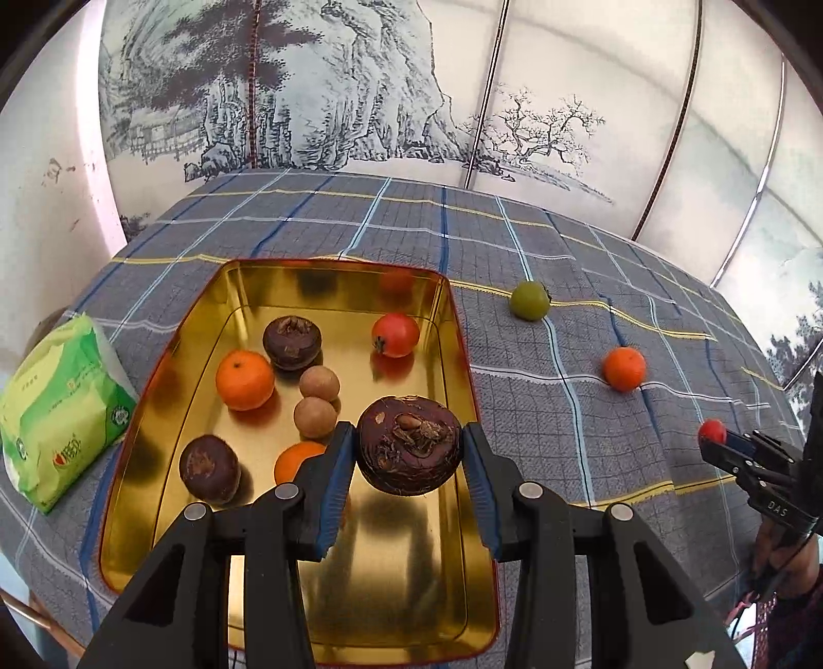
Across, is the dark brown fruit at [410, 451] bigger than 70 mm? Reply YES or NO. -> NO
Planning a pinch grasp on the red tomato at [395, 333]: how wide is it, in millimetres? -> approx. 33 mm
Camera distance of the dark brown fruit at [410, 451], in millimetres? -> approx. 99 mm
